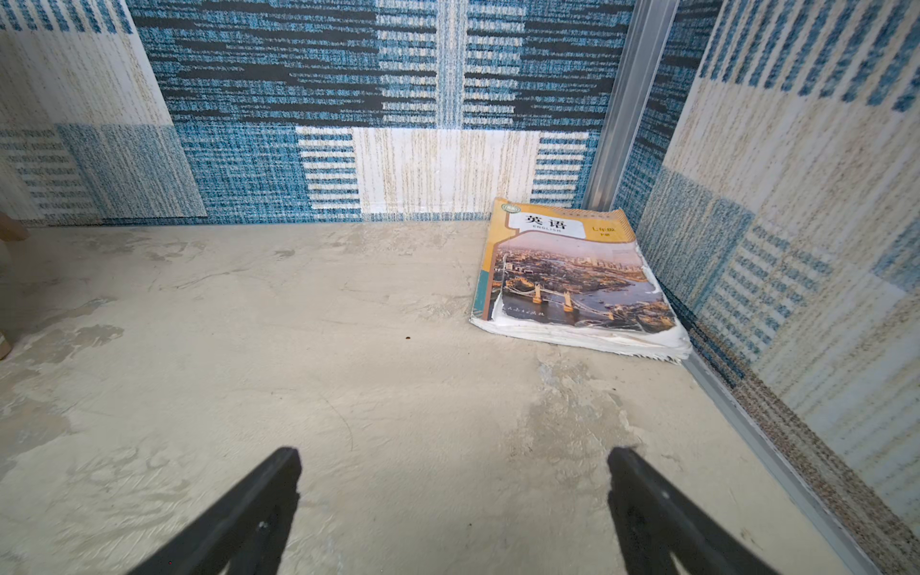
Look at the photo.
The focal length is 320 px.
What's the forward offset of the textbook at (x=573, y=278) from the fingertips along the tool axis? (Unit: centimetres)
24.7
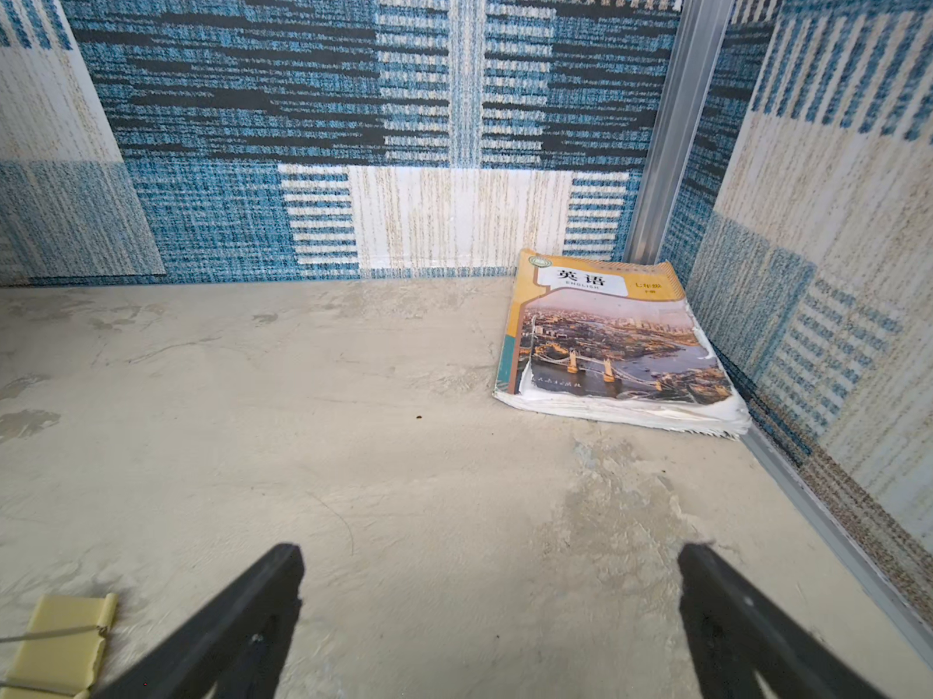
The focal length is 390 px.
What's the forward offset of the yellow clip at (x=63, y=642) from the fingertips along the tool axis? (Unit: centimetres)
3.3
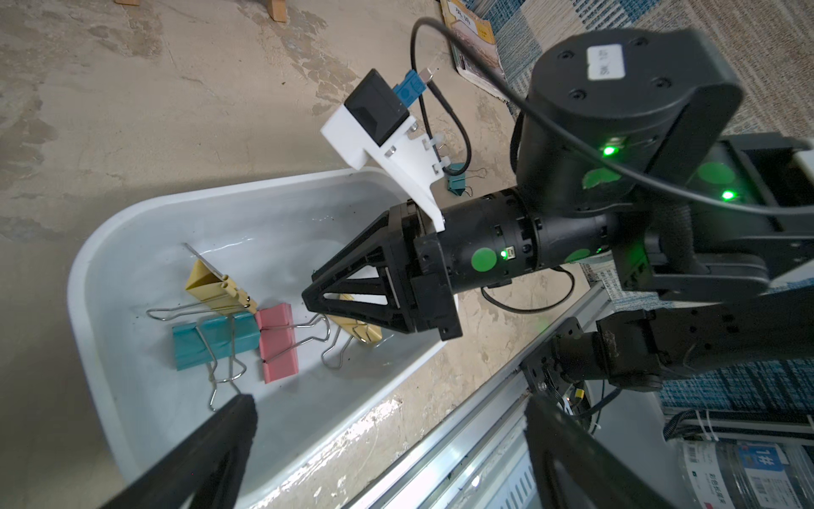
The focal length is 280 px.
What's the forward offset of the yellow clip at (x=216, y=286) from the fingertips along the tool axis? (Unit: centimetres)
8.2
